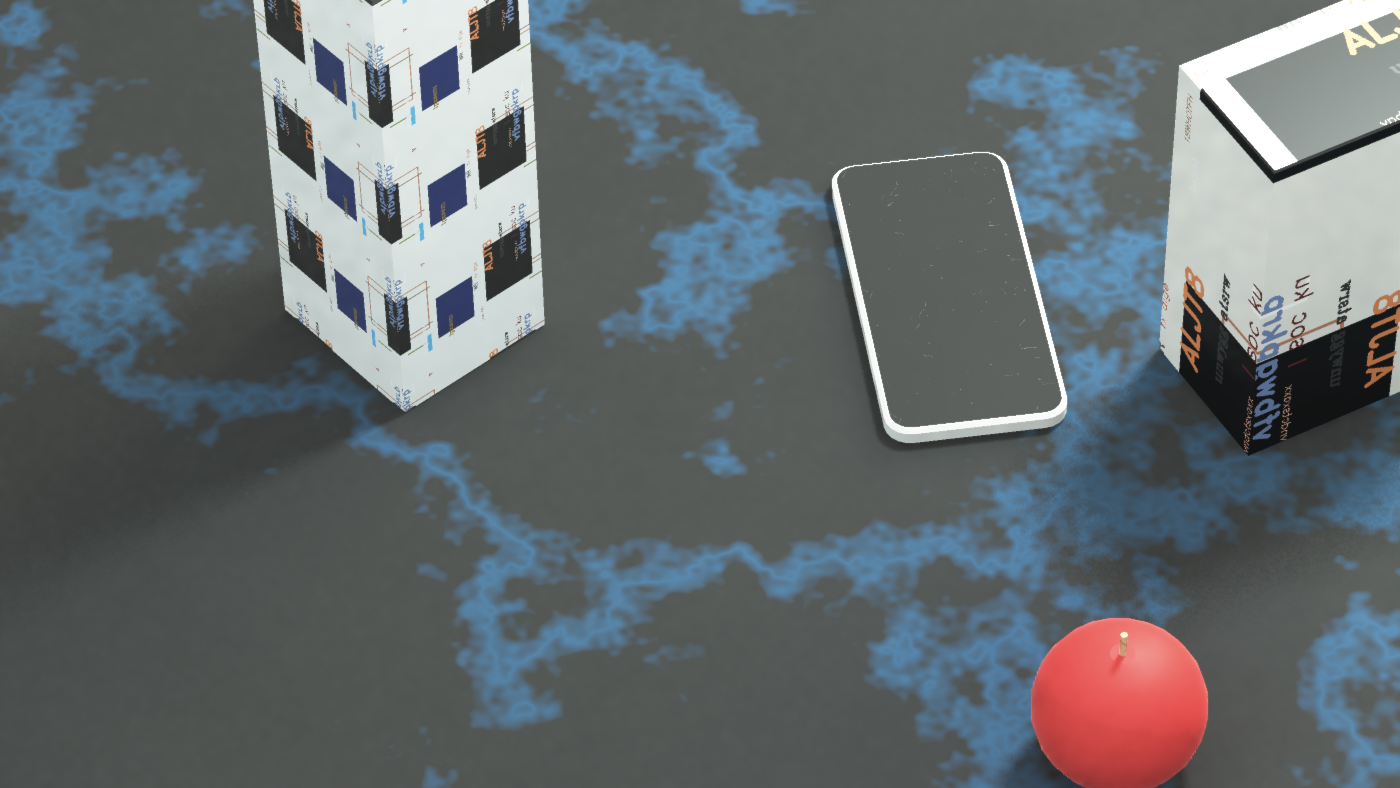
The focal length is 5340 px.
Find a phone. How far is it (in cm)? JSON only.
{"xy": [947, 298], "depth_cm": 206.3}
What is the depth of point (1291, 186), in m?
1.915
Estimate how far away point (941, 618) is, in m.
1.963
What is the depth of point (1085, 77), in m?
2.157
